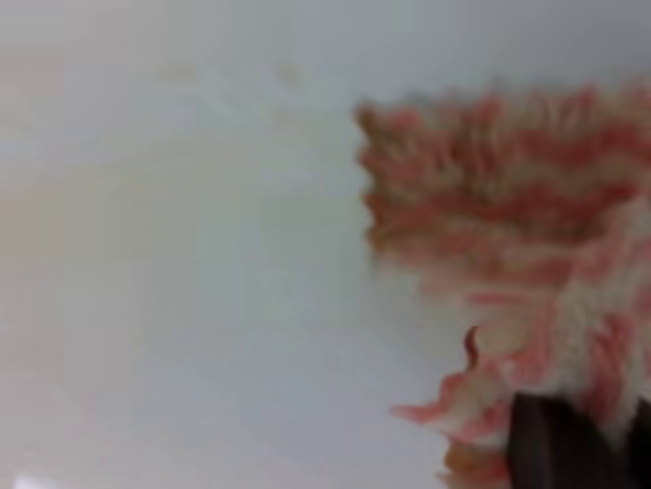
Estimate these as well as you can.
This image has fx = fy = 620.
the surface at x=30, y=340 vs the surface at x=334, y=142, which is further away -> the surface at x=30, y=340
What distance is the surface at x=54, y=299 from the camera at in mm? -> 245 millimetres
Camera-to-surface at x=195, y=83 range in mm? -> 216 millimetres
